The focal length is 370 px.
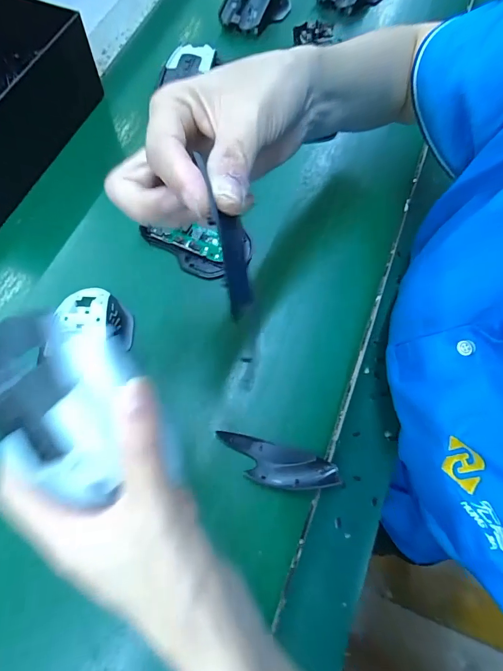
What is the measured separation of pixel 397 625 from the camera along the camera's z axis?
955 millimetres

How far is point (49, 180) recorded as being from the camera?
410mm

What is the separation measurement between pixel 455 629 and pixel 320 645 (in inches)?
38.79

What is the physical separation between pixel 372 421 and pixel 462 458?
0.342 ft

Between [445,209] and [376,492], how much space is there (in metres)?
0.230

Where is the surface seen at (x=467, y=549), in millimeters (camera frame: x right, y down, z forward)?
(139, 141, 254)

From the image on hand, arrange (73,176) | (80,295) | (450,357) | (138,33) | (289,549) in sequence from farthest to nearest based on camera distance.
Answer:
(138,33)
(73,176)
(80,295)
(289,549)
(450,357)

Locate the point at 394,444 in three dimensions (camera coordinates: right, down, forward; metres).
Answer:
(0.120, 0.095, 0.329)

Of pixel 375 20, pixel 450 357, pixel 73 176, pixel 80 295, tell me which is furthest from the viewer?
pixel 375 20

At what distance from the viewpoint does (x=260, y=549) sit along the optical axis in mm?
291

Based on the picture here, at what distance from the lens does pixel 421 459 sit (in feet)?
0.892

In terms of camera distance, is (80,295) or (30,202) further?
(30,202)

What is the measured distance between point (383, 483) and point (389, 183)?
1.074ft

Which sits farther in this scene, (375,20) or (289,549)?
(375,20)

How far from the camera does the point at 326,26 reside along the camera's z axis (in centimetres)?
50.6

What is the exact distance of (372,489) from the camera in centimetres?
31.3

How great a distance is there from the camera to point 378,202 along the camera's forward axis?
1.485 ft

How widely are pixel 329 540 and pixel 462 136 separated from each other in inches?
12.62

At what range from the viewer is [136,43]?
497 mm

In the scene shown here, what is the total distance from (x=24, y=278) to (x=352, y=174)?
390 mm

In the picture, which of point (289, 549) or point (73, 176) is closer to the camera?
point (289, 549)

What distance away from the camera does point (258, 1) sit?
492 mm

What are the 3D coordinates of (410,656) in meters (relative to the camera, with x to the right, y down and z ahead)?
(0.376, 0.777, 0.917)
